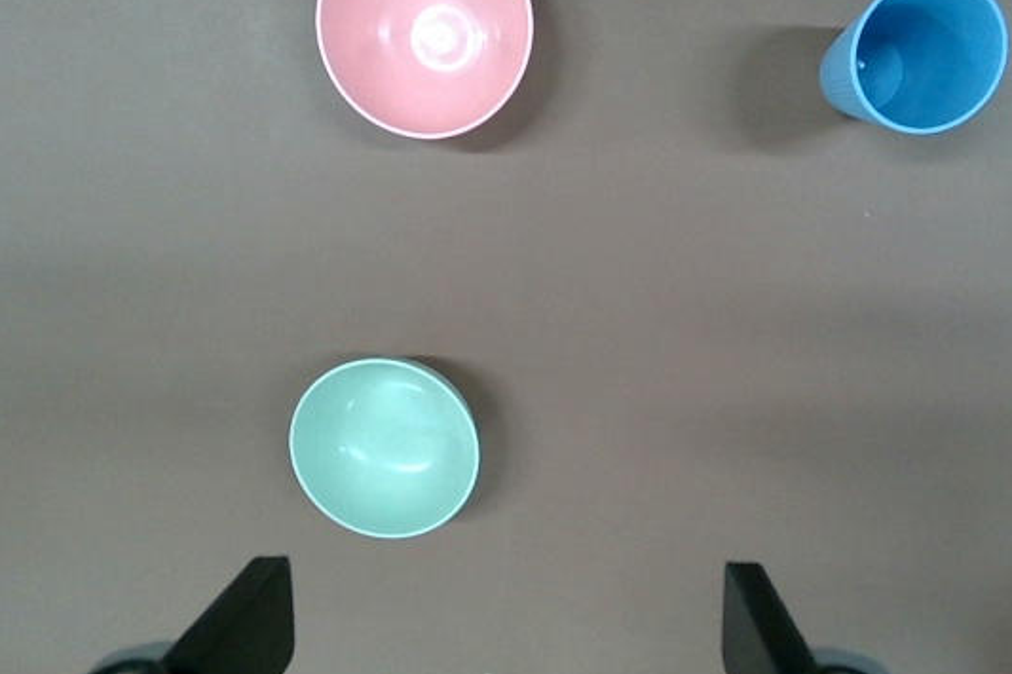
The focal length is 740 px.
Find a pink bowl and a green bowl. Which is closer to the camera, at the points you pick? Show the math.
Pink bowl: pixel (426, 8), depth: about 48.7 cm
Green bowl: pixel (382, 435), depth: about 56.3 cm
Depths: 48.7 < 56.3
Closer: pink bowl
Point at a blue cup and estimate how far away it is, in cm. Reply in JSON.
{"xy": [914, 65], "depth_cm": 47.1}
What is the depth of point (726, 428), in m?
0.552
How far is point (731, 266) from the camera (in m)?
0.526
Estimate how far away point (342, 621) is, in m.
0.608
